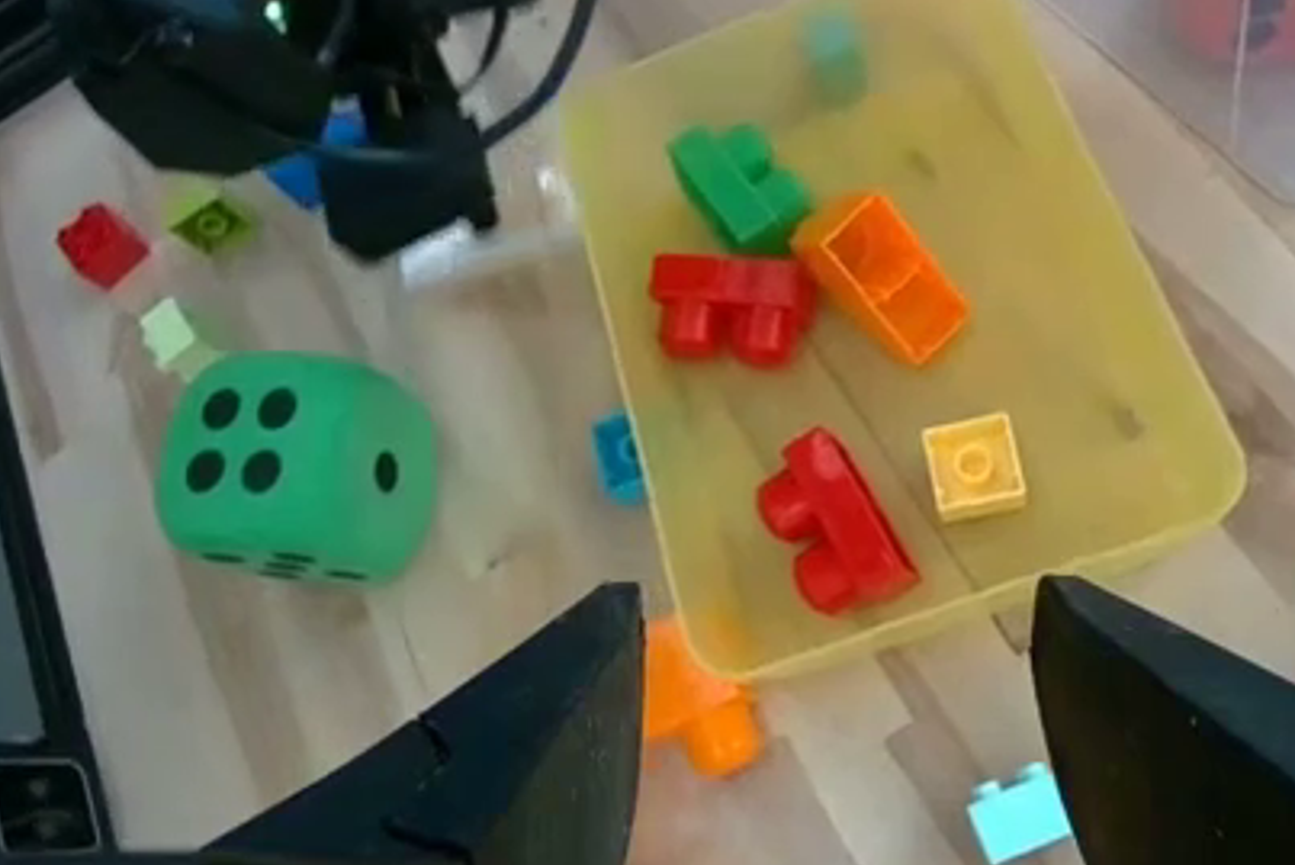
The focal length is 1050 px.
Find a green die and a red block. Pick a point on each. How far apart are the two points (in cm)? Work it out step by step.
Green die: pixel (297, 464), depth ≈ 38.7 cm
Red block: pixel (853, 567), depth ≈ 37.5 cm
Gap across the image ≈ 20.7 cm
Depth gap = 38.7 - 37.5 = 1.2 cm
Straight-line distance = sqrt(gap across the image^2 + depth gap^2) = sqrt(20.7^2 + 1.2^2) = 20.7 cm
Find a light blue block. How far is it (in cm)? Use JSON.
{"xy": [1017, 815], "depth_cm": 33.4}
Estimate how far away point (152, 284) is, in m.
0.542
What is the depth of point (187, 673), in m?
0.460
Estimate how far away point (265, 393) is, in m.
0.400
